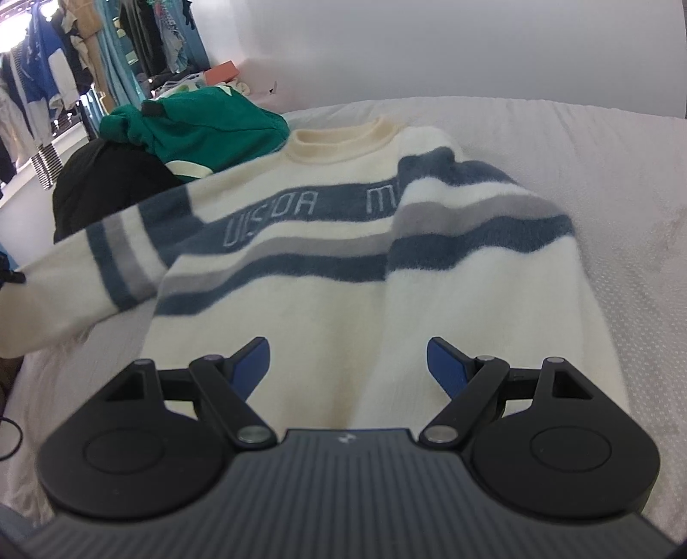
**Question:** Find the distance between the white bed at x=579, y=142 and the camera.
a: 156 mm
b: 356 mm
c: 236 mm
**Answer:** b: 356 mm

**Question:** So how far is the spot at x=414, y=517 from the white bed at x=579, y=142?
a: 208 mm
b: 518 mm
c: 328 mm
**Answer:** b: 518 mm

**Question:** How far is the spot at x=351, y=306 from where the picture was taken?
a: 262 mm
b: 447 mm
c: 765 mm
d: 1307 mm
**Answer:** a: 262 mm

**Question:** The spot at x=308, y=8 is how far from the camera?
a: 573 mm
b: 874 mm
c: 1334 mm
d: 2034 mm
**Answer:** c: 1334 mm

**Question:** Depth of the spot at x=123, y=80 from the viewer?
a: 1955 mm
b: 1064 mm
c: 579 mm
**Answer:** b: 1064 mm

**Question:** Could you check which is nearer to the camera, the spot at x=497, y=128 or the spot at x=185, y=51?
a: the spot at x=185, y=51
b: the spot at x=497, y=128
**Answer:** b: the spot at x=497, y=128

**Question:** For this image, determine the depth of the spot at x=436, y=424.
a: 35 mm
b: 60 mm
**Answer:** b: 60 mm

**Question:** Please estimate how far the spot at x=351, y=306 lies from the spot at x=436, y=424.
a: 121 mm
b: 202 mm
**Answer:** b: 202 mm

